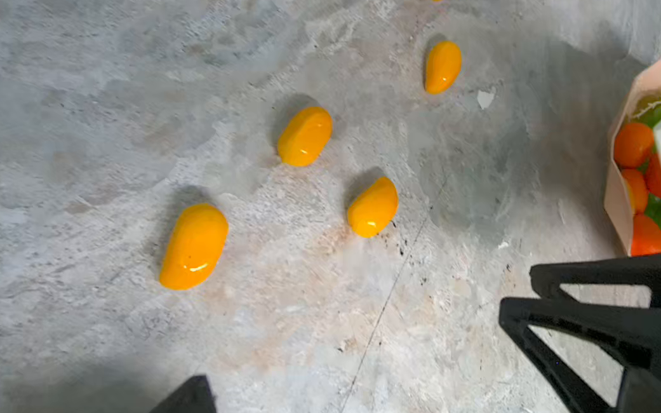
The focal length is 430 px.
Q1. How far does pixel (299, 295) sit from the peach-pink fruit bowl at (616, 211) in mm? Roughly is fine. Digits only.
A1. 262

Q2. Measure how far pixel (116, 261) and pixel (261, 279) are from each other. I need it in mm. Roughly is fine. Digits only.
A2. 68

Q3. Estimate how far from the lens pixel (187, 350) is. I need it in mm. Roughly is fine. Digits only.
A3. 241

